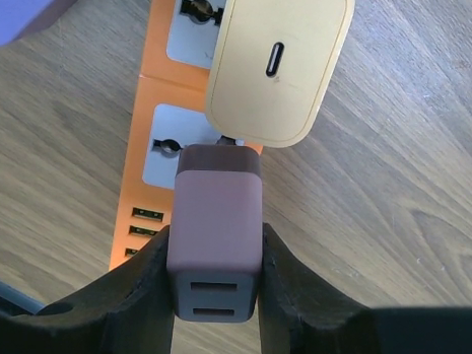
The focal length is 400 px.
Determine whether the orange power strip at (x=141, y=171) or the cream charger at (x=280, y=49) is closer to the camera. the cream charger
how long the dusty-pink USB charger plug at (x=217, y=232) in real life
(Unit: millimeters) about 55 millimeters
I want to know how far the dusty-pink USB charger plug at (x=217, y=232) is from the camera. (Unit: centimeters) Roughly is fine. about 11 centimeters
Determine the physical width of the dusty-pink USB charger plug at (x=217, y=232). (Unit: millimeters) about 26 millimeters
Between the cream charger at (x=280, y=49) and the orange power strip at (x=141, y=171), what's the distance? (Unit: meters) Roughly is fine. about 0.08 meters
